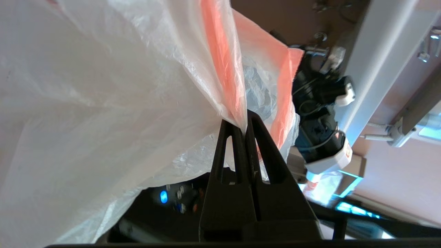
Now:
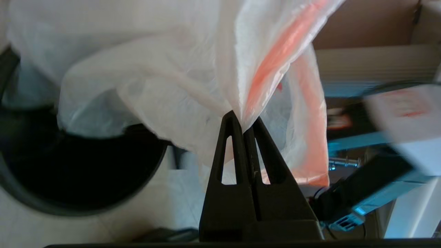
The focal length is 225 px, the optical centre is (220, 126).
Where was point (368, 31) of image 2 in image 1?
out of view
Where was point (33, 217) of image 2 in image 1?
out of view
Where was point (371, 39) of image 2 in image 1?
out of view
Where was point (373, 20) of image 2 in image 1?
out of view
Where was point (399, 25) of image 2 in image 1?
out of view
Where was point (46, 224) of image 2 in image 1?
out of view
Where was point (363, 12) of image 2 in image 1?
out of view
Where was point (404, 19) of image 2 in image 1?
out of view
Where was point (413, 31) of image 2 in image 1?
out of view
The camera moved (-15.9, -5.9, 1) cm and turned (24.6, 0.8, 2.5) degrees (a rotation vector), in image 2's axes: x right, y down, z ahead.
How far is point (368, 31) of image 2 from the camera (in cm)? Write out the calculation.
Same point in image 1: out of view, so can't triangulate
Depth ≈ 82.5 cm
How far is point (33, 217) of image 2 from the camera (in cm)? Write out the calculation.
Same point in image 1: out of view, so can't triangulate
Depth ≈ 46.1 cm
